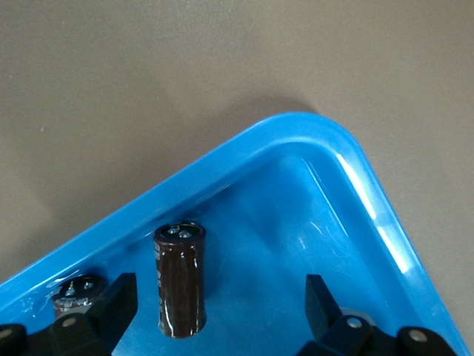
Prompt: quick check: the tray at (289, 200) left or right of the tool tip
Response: right

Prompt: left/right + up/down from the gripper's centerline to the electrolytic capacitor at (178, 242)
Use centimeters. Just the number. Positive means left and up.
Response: [2.1, 3.1]

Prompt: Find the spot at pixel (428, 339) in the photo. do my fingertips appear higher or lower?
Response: higher

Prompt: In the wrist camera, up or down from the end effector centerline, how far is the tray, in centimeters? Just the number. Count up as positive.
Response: 5.0

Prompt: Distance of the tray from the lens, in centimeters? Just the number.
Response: 17.1

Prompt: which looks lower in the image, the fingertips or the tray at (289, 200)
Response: the fingertips

